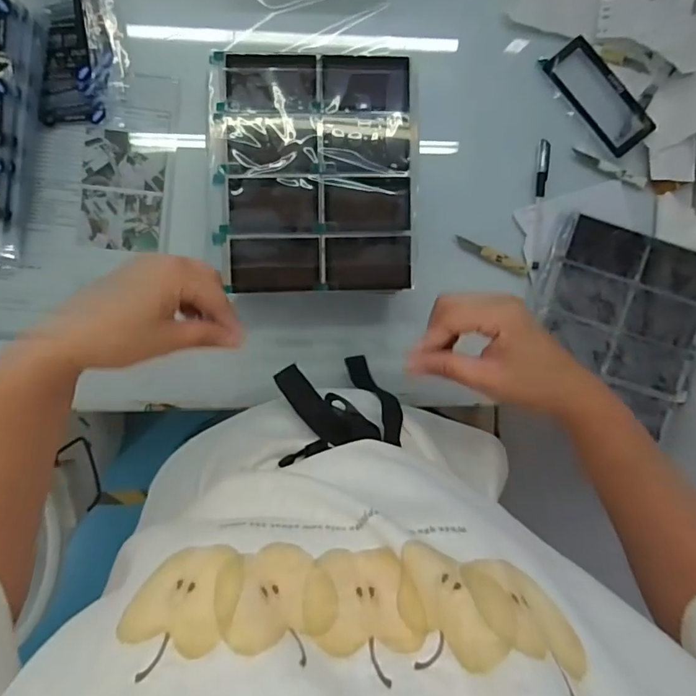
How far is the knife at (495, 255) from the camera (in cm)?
55.3
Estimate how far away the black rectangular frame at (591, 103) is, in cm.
54.5
